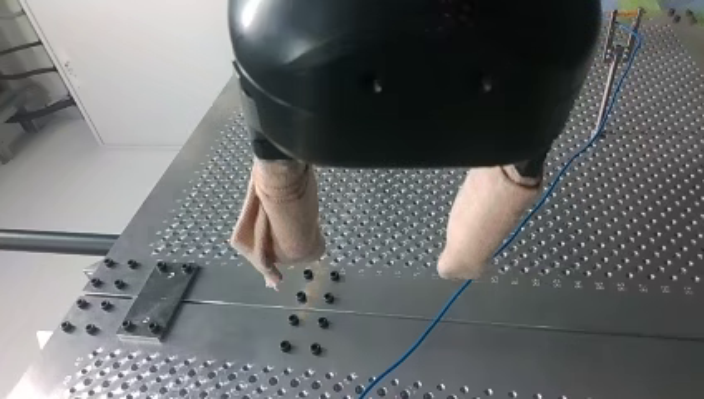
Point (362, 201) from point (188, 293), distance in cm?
23.4 cm
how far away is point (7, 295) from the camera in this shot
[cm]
155.8 cm
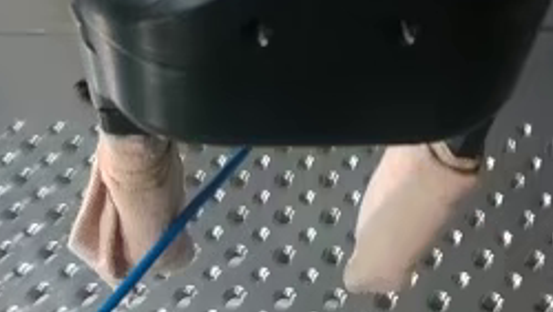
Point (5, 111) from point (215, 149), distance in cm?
10.9 cm
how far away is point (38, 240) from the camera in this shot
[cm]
28.6 cm
